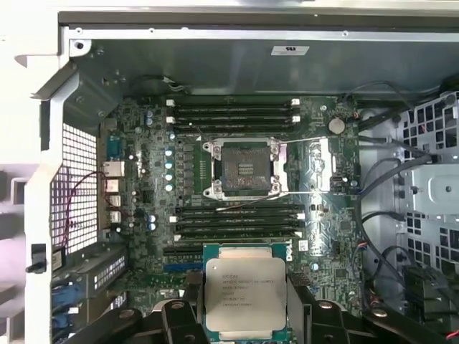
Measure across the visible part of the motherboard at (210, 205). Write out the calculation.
True size ≈ 29.3 cm
Opposite edges: (109, 205), (353, 205)
Size in pixels = 353 − 109 = 244 px
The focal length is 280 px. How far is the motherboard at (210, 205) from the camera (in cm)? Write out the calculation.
Depth = focal length × true size / size in pixels = 280 × 29.3 / 244 = 33.6 cm
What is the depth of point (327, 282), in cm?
34.6
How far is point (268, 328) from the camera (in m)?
0.14
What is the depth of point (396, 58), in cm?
24.7
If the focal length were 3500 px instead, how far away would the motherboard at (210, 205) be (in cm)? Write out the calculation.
Depth = focal length × true size / size in pixels = 3500 × 29.3 / 244 = 420.3 cm
